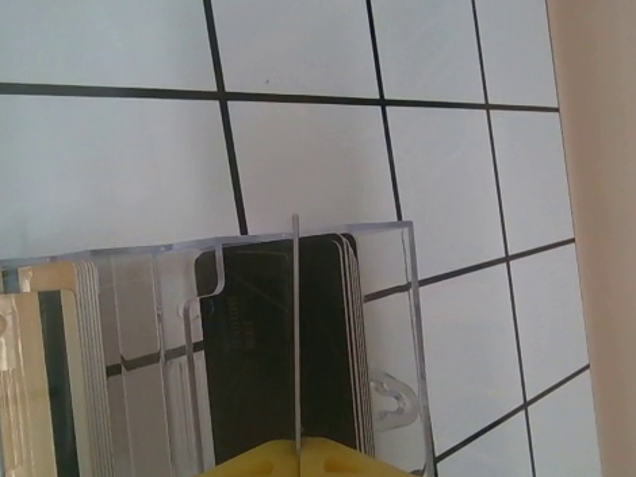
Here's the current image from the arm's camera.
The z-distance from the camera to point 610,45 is 41.5 cm.
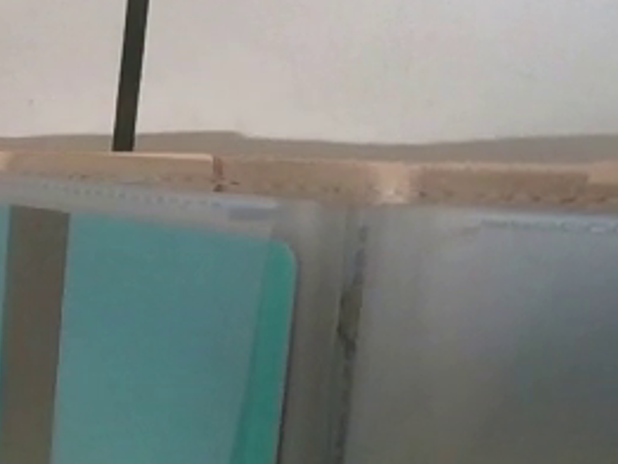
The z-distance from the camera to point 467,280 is 9.4 cm.
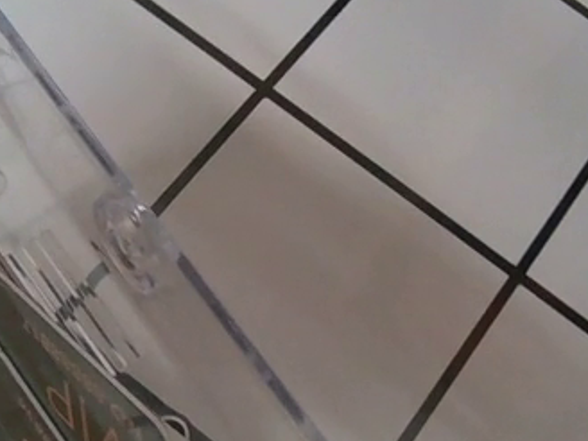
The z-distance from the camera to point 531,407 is 20.8 cm.
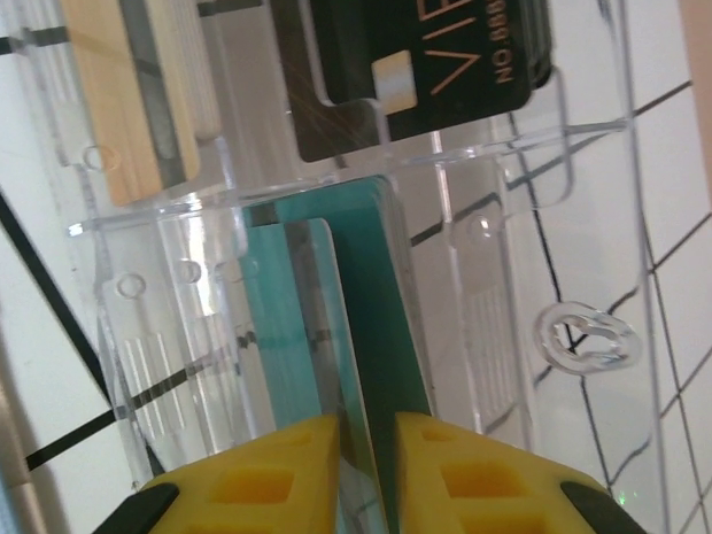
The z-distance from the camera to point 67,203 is 12.2 cm.
